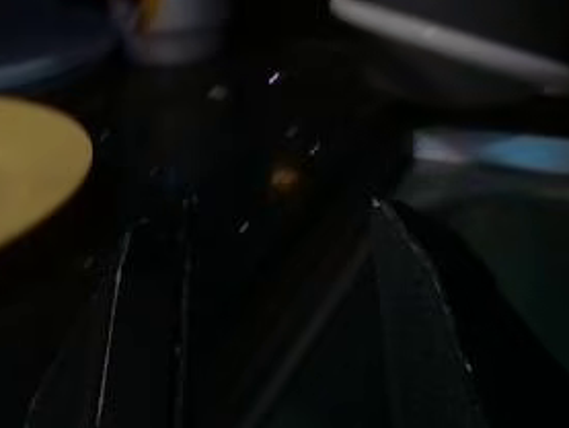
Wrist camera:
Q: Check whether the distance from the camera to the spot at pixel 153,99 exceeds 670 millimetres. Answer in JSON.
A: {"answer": false}
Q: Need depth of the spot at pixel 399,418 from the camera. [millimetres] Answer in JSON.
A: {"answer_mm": 93}
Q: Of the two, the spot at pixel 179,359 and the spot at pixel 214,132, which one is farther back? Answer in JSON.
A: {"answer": "spot at pixel 214,132"}
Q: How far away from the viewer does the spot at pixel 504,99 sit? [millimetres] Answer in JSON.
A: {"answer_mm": 430}
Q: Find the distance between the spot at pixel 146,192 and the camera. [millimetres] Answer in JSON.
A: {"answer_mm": 352}
